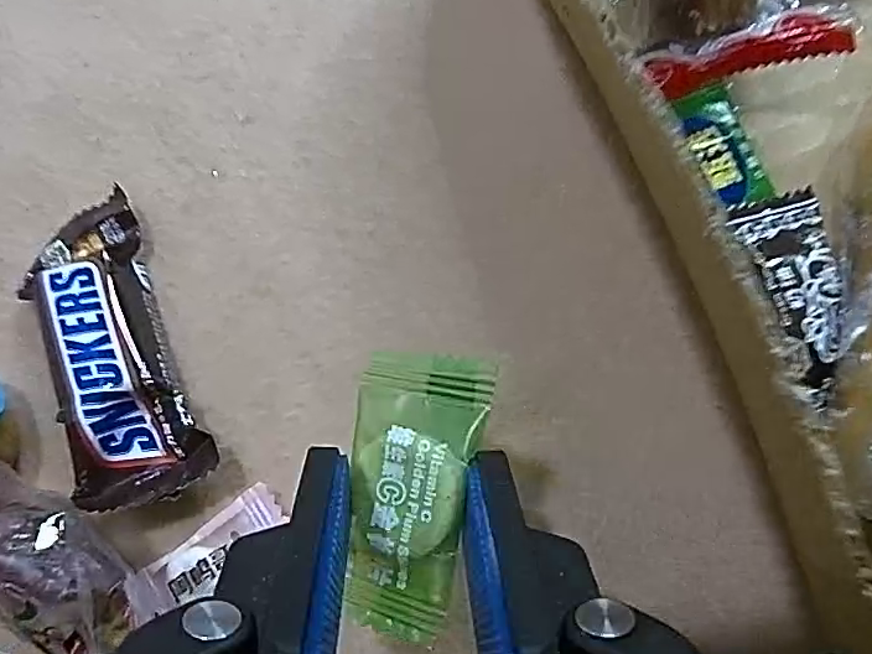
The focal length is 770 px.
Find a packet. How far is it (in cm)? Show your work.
Position in the image: (422, 411)
Edge pixels: (376, 628), (434, 355)
Apparent size = sqrt((434 - 376)^2 + (628 - 355)^2) = 279 px
True size ≈ 4.7 cm
Distance from the camera = focal length * true size / apparent size = 770 * 4.7 / 279 = 13.0 cm
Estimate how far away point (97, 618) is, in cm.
14.3
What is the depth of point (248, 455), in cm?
17.4
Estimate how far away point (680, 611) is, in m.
0.145
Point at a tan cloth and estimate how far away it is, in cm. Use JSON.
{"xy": [353, 131], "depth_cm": 19.4}
